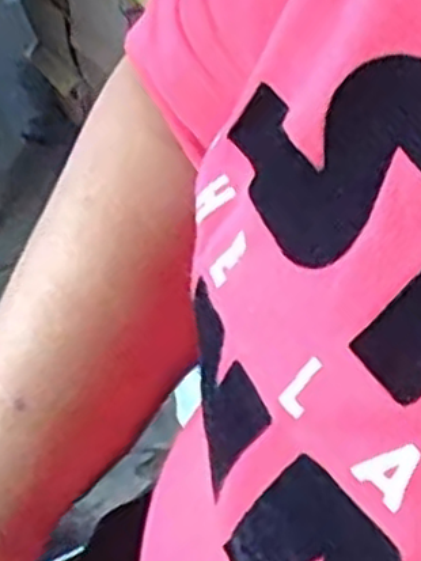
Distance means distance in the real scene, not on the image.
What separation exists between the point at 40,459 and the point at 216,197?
121 mm

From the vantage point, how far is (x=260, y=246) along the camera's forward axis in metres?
0.20

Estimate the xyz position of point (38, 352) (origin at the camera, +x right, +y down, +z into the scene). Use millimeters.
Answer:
(-58, 25, 315)

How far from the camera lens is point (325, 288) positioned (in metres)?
0.18

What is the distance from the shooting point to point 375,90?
18.8 cm

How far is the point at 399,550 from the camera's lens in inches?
6.59

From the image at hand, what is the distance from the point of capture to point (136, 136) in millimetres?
338

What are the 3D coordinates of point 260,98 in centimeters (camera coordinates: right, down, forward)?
(1.2, -4.5, 22.3)

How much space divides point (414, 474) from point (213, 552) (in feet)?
0.26

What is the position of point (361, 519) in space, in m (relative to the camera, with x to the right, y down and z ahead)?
(0.029, 0.046, 0.173)

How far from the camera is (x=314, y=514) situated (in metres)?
0.18

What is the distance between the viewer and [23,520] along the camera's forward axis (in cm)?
29.7

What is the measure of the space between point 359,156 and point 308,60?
33 mm

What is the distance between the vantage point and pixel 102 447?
12.77 inches

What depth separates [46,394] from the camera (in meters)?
0.31
